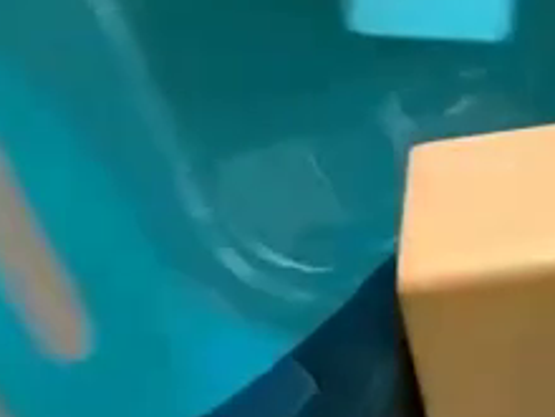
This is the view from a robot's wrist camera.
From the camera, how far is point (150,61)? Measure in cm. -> 18.3
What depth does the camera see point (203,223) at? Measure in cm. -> 19.4
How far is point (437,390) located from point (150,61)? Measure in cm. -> 12.0
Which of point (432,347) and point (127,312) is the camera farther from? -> point (127,312)
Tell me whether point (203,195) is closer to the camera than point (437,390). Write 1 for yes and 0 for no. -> 0
